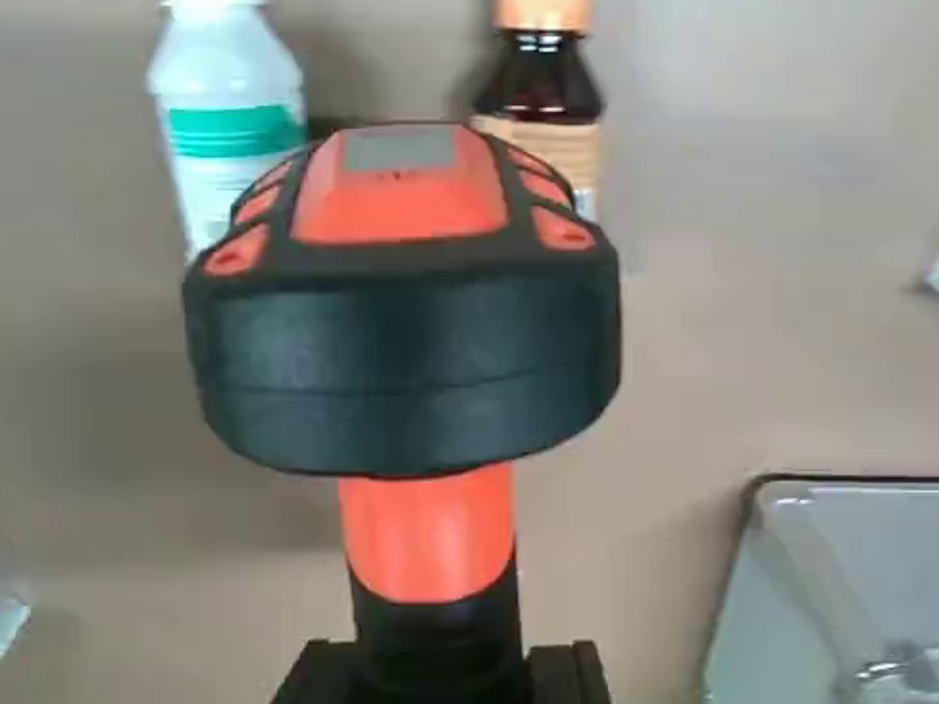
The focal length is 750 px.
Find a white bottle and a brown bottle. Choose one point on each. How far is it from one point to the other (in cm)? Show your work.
White bottle: pixel (220, 79), depth ≈ 21.8 cm
Brown bottle: pixel (537, 100), depth ≈ 22.8 cm
Difference across the image ≈ 9.4 cm
Depth difference = 22.8 - 21.8 = 1.0 cm
Total distance = √(difference across the image² + depth difference²) = √(9.4² + 1.0²) = 9.5 cm
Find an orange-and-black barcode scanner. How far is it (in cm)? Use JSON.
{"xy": [405, 302], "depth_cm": 8.0}
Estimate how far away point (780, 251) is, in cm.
29.8
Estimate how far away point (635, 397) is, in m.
0.331
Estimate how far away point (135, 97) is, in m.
0.256
